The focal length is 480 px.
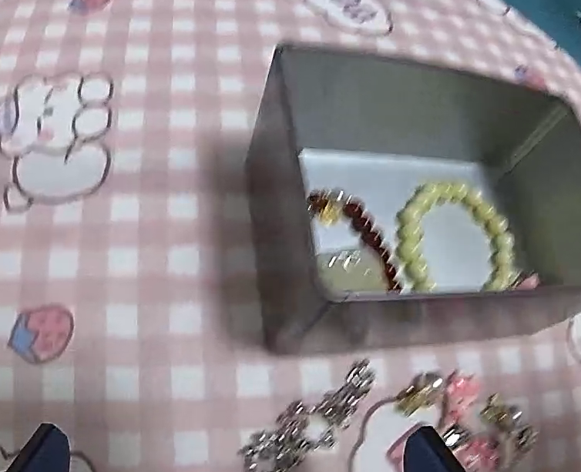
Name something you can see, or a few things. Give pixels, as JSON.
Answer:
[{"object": "silver chain", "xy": [302, 432]}, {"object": "yellow bead bracelet", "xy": [456, 236]}]

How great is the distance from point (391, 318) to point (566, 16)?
4.273 ft

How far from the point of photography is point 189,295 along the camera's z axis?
177 millimetres

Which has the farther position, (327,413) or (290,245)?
(327,413)

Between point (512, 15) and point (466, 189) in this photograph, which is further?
point (512, 15)

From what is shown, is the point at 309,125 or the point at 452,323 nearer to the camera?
the point at 452,323

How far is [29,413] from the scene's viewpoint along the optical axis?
0.468ft

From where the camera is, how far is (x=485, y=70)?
29.2cm

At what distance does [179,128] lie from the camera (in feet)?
0.695

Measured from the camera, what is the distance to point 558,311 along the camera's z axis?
0.170m

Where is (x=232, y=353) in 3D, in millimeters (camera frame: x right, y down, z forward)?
(-21, 43, 171)

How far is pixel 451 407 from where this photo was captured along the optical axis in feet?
0.588

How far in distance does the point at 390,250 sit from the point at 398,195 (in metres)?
0.031

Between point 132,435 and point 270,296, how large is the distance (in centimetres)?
7.1

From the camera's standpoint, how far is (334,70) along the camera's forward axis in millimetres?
170

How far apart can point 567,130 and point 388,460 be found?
0.552 ft

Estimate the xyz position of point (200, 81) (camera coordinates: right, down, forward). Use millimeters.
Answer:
(-43, -79, 228)

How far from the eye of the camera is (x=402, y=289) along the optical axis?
7.75 inches
